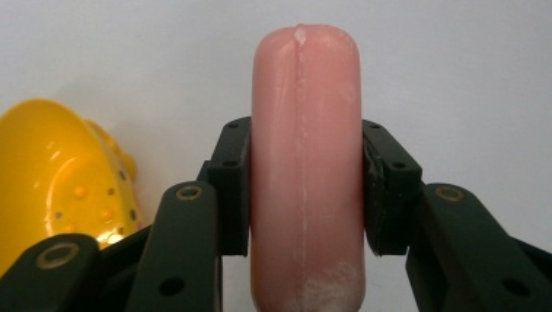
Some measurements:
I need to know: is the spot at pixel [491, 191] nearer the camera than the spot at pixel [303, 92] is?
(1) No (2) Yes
1
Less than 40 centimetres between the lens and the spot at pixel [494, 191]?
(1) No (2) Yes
2
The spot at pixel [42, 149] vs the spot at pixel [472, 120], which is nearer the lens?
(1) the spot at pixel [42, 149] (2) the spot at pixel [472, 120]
1
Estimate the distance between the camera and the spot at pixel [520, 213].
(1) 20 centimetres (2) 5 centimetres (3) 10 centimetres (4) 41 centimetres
1
